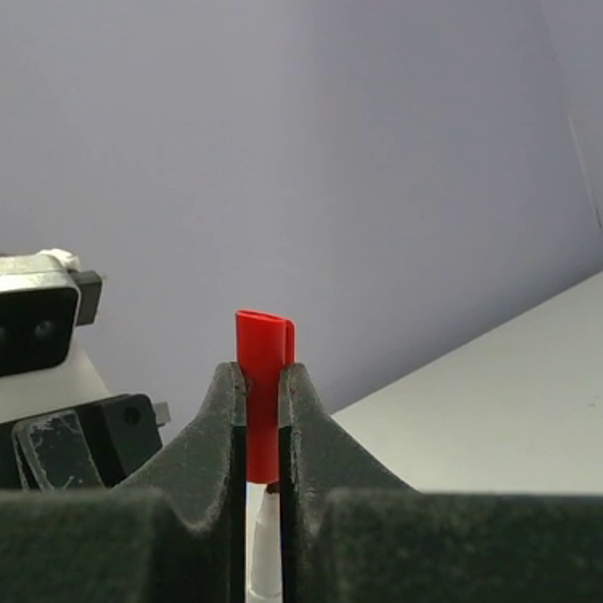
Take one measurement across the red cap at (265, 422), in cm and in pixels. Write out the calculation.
True size ~ 3.6 cm
Opposite edges: (265, 314), (265, 483)
Size in the image = 483 - 314 = 169 px
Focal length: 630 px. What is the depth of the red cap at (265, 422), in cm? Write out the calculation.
Distance = focal length * true size / size in the image = 630 * 3.6 / 169 = 13.4 cm
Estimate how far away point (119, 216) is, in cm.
72.3
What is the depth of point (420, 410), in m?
0.726
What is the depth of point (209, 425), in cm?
10.4
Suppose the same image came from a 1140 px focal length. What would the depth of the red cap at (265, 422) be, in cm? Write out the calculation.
Distance = focal length * true size / size in the image = 1140 * 3.6 / 169 = 24.3 cm
